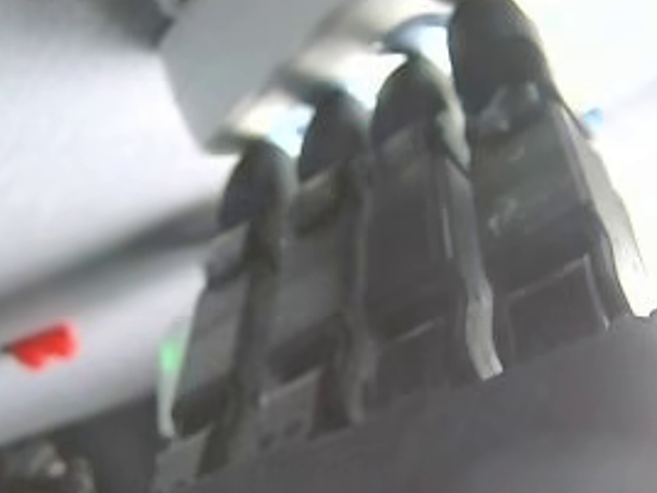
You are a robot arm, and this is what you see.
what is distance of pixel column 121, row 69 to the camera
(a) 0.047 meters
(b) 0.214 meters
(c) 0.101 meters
(b)
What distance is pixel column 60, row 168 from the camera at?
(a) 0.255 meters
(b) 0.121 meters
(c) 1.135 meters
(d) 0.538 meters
(a)
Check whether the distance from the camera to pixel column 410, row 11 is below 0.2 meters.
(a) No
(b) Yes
(b)
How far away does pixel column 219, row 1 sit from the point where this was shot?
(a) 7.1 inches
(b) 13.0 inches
(a)
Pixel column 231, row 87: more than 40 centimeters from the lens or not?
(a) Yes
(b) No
(b)
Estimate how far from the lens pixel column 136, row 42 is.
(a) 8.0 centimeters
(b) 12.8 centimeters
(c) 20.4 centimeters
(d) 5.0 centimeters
(c)
